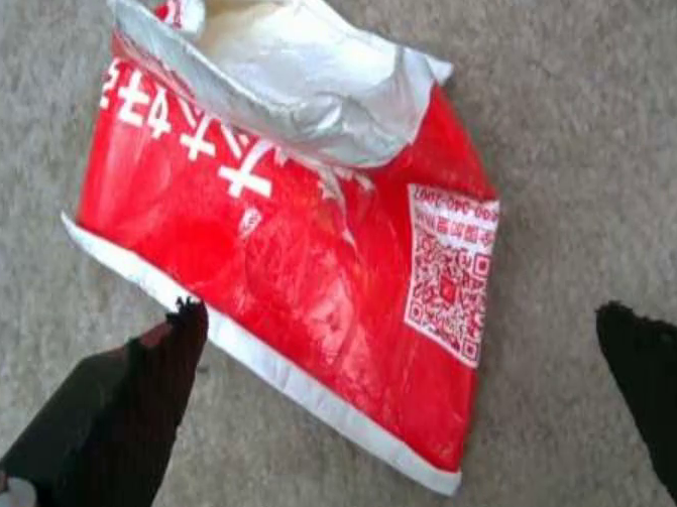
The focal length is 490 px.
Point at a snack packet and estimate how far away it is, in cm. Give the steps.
Location: (286, 260)
Edge pixels: (106, 69), (485, 305)
Size in the image = √((485 - 106)² + (305 - 69)²) = 446 px
Real size ≈ 15.6 cm
Distance = focal length × real size / size in the image = 490 × 15.6 / 446 = 17.1 cm
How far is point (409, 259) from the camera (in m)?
0.15
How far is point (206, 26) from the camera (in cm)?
16.3
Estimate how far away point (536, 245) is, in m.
0.16
